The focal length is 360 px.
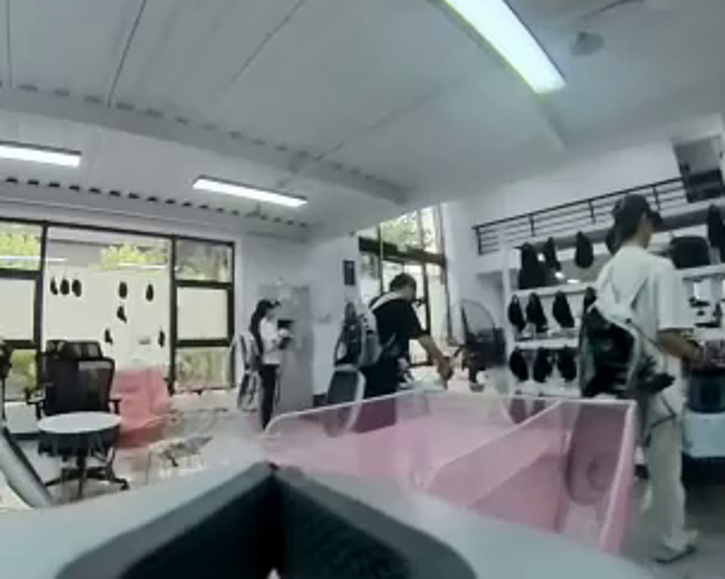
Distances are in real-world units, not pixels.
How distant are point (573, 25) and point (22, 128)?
4062 millimetres

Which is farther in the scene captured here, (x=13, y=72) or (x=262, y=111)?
(x=262, y=111)

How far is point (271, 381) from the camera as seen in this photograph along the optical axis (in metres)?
3.772

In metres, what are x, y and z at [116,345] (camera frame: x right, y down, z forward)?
(-3.019, 0.711, 3.785)

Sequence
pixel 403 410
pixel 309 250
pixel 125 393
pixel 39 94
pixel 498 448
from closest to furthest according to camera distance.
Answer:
1. pixel 498 448
2. pixel 403 410
3. pixel 39 94
4. pixel 125 393
5. pixel 309 250

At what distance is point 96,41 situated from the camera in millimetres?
1500

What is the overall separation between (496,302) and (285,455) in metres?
7.932

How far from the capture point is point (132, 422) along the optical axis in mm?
2580

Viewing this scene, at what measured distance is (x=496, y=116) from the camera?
2916mm

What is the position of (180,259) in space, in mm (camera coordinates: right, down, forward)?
(-2458, -421, 4502)

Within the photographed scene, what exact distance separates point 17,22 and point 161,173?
7.340 ft

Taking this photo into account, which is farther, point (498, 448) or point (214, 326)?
point (214, 326)

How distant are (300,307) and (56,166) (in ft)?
11.489

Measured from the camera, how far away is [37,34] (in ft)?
4.168

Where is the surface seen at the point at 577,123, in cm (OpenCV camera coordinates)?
(200.3, -148.1, 303.3)

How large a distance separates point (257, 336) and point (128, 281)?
1921mm

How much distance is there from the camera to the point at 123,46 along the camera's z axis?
5.264ft

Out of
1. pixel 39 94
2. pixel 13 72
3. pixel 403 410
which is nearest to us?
pixel 403 410

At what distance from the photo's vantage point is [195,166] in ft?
10.861

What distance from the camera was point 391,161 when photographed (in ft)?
12.138

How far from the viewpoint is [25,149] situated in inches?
69.87

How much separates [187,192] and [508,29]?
12.117 ft
